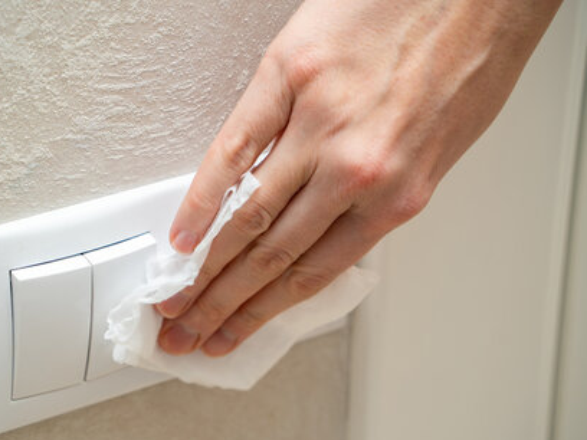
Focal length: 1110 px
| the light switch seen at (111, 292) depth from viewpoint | 44 centimeters |
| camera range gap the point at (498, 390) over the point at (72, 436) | 13 centimeters |
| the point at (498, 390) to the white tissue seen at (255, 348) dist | 19 centimeters |
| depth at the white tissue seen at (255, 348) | 48 centimeters |
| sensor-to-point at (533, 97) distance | 56 centimeters |
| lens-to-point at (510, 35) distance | 42 centimeters |
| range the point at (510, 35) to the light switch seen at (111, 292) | 18 centimeters |
